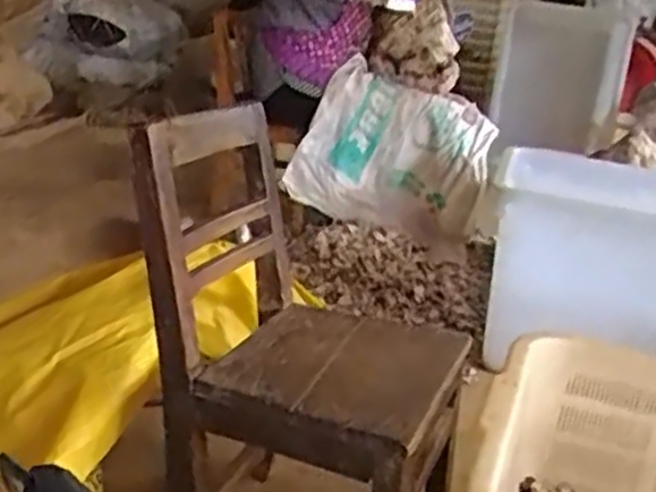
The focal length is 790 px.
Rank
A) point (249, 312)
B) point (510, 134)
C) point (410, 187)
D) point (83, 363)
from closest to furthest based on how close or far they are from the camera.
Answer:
point (83, 363) → point (249, 312) → point (410, 187) → point (510, 134)

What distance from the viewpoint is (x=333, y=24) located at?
1840mm

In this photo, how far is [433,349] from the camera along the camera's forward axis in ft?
3.06

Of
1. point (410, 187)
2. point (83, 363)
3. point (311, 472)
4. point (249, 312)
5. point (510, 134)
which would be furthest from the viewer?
point (510, 134)

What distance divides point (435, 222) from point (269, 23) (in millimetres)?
605

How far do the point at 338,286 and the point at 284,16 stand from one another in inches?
25.17

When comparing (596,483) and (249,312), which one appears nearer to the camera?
(596,483)

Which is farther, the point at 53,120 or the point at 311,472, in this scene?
the point at 53,120

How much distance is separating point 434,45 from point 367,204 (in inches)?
15.58

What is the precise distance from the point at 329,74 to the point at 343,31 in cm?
11.4

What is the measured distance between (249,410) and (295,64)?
1184 millimetres

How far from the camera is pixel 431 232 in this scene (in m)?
1.84

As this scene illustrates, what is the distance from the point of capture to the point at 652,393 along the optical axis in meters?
0.92

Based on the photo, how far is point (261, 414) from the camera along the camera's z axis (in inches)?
31.12

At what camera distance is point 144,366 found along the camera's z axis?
3.074 feet

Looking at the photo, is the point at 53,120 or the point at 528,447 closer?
the point at 528,447

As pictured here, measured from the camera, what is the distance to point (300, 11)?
1820 millimetres

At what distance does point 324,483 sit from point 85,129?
6.885 ft

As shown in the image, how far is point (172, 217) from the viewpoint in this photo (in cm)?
78.7

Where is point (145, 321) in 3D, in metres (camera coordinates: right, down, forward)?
(-0.212, 0.088, 0.921)

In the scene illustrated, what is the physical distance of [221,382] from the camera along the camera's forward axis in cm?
83.0

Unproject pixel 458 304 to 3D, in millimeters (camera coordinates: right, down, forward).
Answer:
(272, 122, 1651)

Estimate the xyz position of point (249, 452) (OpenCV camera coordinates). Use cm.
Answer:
(-10.7, 28.3, 108.4)
